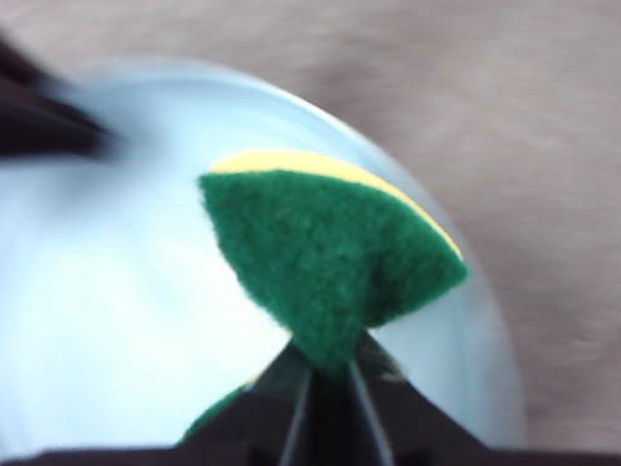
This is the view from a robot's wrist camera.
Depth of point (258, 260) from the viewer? Approximately 116mm
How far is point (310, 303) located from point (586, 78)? Approximately 327mm
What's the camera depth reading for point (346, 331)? Approximately 110mm
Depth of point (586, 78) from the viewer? Approximately 360mm
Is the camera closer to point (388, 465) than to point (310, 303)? Yep
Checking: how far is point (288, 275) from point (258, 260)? Approximately 7mm
